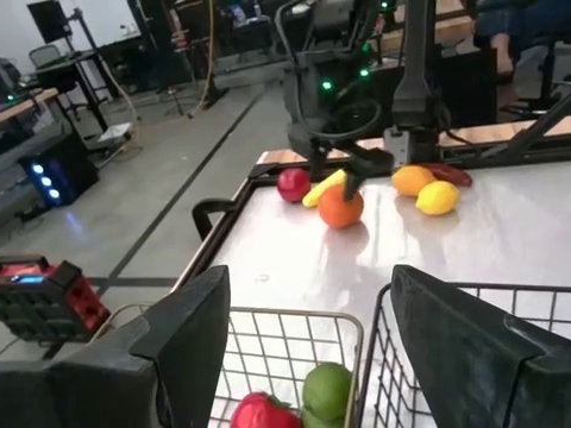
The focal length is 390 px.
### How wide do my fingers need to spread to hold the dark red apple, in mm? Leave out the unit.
63

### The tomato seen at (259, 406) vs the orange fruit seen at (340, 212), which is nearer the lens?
tomato

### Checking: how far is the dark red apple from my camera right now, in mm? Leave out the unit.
751

